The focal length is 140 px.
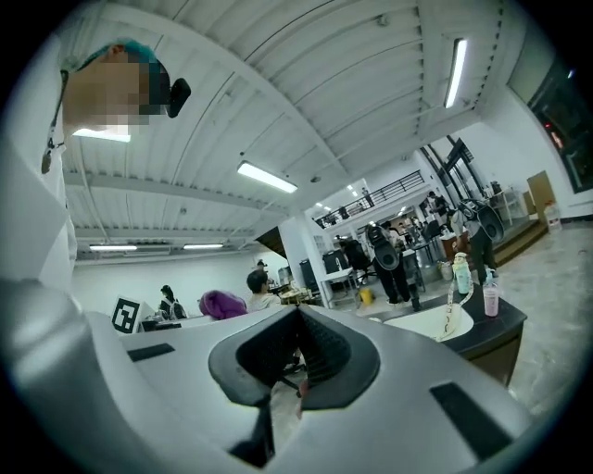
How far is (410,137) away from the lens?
213.7cm

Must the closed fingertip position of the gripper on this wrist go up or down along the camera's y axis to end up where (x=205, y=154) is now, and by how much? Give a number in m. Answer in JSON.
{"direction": "up", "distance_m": 1.095}

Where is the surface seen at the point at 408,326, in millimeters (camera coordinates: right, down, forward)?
(537, 449, 504)

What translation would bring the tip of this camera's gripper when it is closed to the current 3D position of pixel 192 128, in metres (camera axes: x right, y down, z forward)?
(-1.133, -1.202, 0.964)

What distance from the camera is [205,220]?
9.830ft

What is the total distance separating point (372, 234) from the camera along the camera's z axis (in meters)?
2.14

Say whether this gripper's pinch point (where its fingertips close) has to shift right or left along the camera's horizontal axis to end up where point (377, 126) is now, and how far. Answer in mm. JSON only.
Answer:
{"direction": "right", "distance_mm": 1330}

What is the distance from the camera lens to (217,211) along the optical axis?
284.7 centimetres

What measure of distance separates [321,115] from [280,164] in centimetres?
99.9

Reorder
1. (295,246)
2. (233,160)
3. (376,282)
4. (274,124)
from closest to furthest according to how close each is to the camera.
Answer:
(274,124) → (233,160) → (376,282) → (295,246)

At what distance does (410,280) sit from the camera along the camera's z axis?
231.1 cm

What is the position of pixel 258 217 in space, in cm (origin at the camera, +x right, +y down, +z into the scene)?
(-112.3, -49.3, 382.5)

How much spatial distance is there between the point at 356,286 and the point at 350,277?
239 mm

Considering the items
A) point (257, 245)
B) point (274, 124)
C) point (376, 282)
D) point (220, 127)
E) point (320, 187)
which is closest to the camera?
point (220, 127)

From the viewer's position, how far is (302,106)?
1.30m

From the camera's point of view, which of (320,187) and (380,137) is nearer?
(380,137)

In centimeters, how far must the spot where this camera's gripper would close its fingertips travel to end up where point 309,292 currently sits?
371.3

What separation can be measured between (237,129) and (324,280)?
3.08 m

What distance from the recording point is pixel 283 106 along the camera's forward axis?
1103 millimetres

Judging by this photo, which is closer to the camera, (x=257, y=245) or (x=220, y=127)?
(x=220, y=127)

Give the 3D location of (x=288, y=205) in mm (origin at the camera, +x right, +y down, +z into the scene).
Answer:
(-261, -793, 3811)

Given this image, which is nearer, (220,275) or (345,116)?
(345,116)

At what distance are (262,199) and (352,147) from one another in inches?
82.70

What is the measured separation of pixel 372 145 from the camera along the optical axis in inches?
89.06

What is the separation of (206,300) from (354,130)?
262.5cm

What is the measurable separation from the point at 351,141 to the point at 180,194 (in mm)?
2927

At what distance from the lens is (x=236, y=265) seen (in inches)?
185.47
